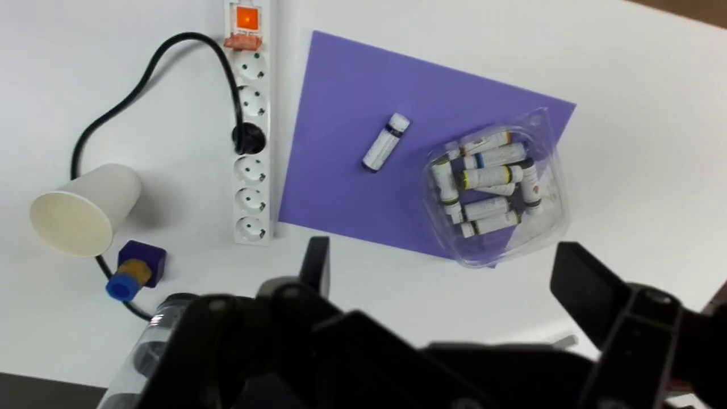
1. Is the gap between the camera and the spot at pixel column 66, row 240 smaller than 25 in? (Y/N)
Y
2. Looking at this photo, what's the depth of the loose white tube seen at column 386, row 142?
20.0 in
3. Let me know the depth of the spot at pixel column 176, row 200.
22.4 in
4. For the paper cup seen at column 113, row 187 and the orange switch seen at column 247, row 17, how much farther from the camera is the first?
2.8 in
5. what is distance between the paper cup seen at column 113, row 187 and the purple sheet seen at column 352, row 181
11.4 in
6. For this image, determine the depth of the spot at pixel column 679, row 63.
19.2 in
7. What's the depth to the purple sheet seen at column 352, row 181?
22.1 in
